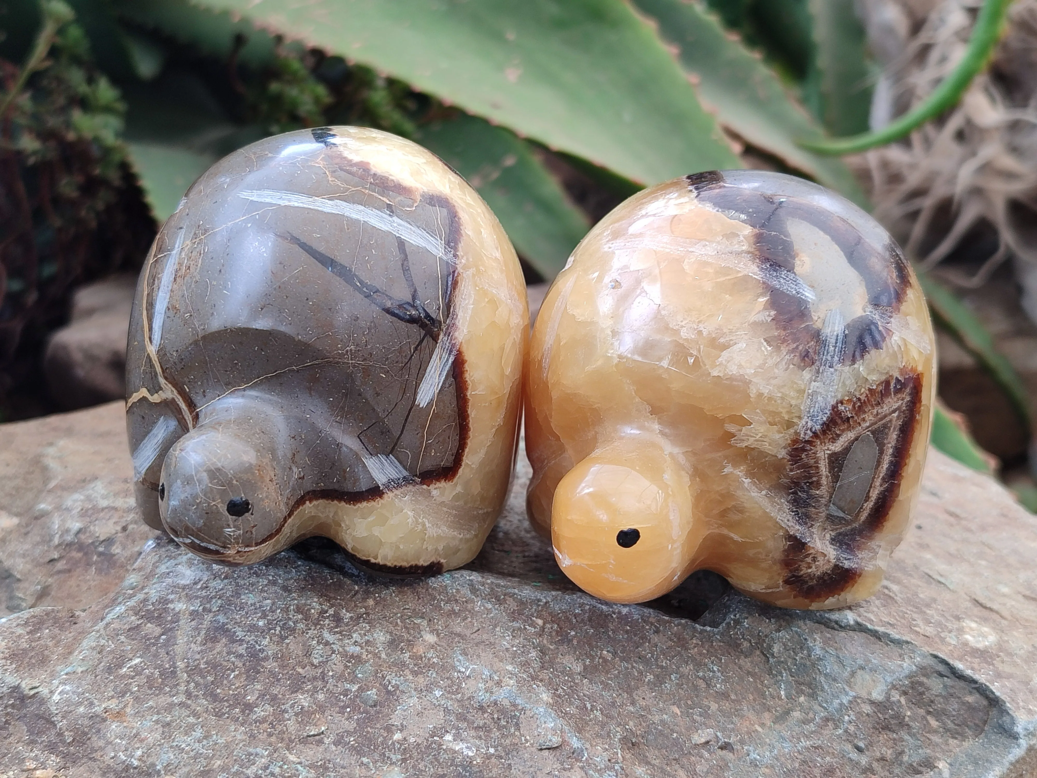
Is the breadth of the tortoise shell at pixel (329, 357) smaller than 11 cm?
yep

